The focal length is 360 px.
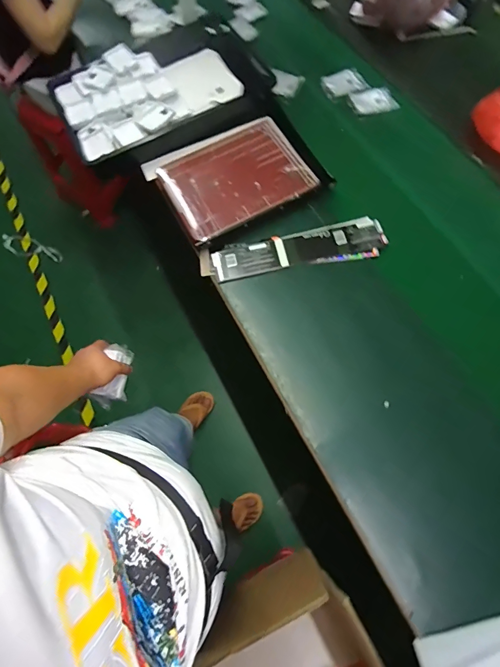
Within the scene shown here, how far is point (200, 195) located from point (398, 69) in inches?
34.04

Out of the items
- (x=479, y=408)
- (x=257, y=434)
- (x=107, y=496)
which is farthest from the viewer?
(x=257, y=434)

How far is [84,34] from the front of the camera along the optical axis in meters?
1.32

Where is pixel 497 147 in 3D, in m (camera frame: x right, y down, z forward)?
(0.616, -0.464, 0.903)

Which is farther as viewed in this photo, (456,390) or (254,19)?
(254,19)

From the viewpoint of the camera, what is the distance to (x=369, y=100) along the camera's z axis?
3.298ft

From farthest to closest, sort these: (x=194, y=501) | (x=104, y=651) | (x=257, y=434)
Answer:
(x=257, y=434) → (x=194, y=501) → (x=104, y=651)

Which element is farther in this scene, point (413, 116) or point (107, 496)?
point (413, 116)

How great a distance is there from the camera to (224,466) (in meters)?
1.48

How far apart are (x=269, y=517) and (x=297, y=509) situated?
114mm

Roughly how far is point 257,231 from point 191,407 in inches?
31.46

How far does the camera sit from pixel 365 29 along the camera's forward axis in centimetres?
115.2

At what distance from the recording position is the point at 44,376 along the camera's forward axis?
0.48m

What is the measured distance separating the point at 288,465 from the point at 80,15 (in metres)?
1.76

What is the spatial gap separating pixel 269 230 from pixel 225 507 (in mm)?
1059

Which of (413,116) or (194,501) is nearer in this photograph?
(194,501)

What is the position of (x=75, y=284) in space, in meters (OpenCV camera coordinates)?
(-0.845, -0.239, 1.754)

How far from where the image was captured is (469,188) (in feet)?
2.92

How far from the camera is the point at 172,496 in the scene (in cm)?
43.0

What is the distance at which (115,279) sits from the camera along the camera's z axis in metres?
1.76

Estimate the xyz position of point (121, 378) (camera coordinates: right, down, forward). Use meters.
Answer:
(-0.257, 0.091, 0.725)

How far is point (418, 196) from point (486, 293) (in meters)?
0.29

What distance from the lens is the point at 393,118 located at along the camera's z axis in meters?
0.99
